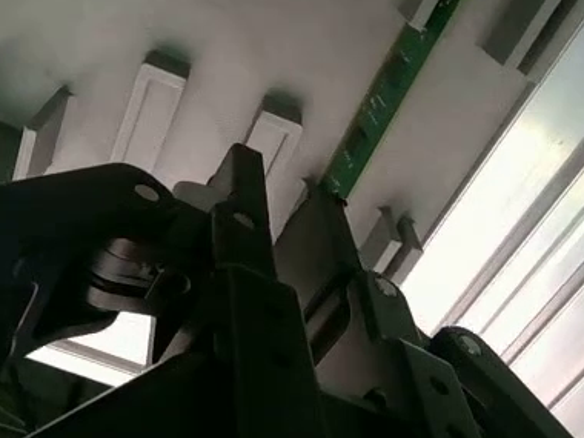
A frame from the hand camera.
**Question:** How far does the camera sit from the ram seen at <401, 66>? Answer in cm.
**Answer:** 21.8 centimeters

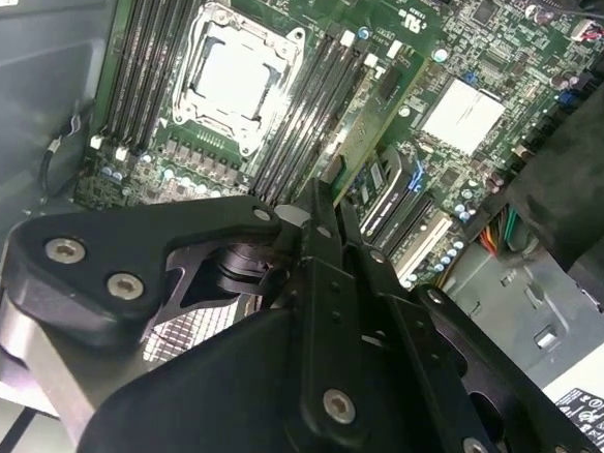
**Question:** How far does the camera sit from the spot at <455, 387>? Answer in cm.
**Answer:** 8.1 centimeters

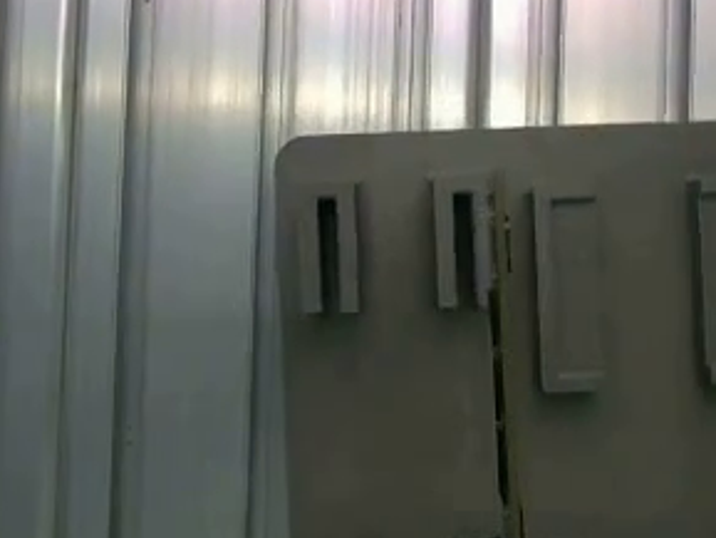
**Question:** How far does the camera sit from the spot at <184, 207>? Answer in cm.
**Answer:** 29.4 centimeters

